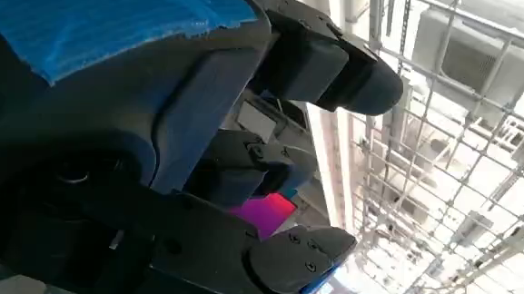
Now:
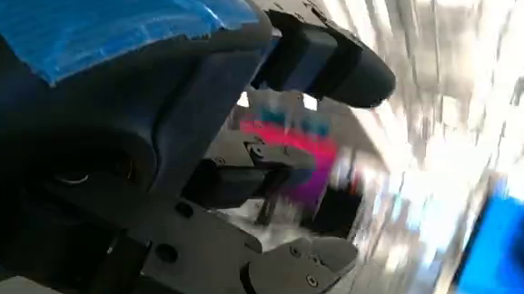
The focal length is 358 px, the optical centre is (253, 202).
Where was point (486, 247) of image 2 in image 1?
out of view
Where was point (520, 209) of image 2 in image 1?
out of view
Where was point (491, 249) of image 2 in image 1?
out of view
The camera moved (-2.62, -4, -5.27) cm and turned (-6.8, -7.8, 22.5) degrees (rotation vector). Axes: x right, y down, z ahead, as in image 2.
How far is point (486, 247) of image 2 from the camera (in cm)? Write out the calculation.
In image 1: out of view, so can't triangulate
Depth by eye ≈ 103.3 cm
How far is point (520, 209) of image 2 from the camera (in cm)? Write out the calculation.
In image 1: out of view, so can't triangulate
Depth by eye ≈ 102.5 cm
